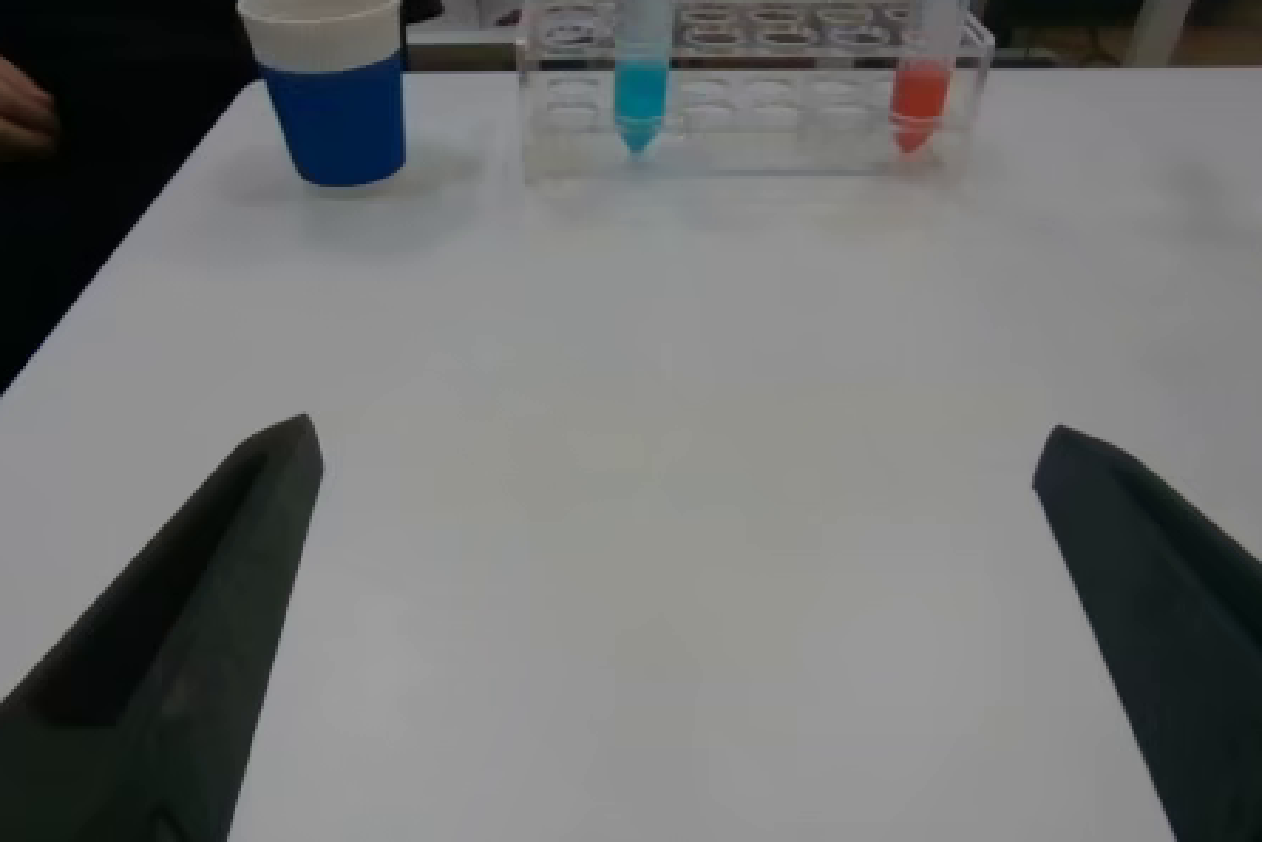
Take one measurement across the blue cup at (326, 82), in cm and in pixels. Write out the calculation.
True size ~ 6.4 cm
Edge pixels: (268, 85), (401, 80)
Size in the image = sqrt((401 - 268)**2 + (85 - 80)**2) = 133 px
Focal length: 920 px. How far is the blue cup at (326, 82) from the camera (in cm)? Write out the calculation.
Depth = focal length * true size / size in the image = 920 * 6.4 / 133 = 44.3 cm
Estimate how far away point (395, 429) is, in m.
0.35
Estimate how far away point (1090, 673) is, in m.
0.27
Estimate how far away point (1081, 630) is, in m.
0.28
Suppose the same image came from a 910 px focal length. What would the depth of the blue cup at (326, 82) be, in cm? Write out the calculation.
Depth = focal length * true size / size in the image = 910 * 6.4 / 133 = 43.8 cm
